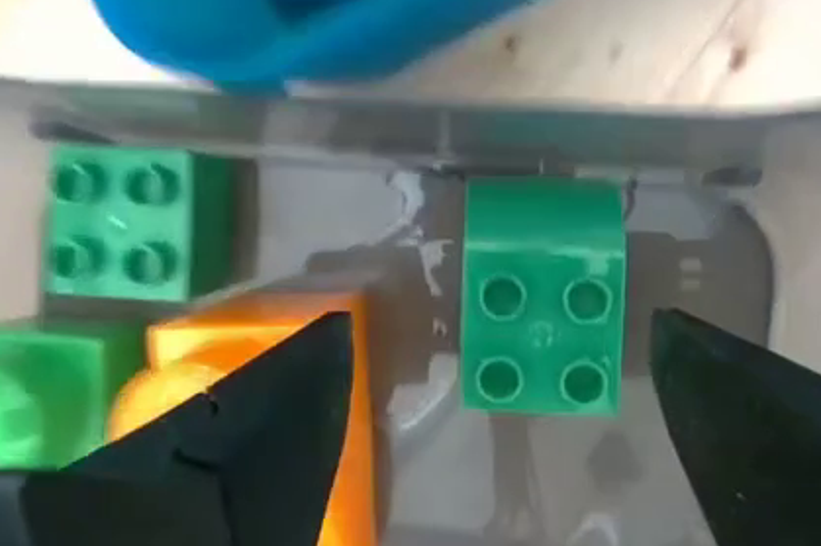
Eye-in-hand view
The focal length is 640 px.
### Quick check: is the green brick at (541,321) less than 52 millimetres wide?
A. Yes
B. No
A. Yes

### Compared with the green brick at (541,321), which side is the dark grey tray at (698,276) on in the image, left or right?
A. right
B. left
A. right

